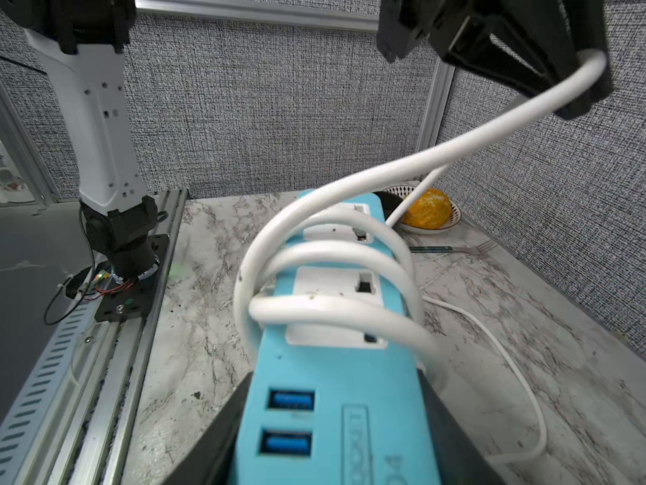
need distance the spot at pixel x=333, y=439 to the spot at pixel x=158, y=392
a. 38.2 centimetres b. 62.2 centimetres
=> a
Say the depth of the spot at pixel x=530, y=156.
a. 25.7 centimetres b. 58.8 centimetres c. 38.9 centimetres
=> b
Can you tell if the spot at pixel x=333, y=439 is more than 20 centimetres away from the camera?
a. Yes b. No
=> b
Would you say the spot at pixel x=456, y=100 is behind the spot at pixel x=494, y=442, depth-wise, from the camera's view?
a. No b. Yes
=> b
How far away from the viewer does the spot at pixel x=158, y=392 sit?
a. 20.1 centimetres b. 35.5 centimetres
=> b
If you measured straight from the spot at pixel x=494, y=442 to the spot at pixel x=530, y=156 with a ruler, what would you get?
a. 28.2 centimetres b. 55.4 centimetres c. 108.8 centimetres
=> b
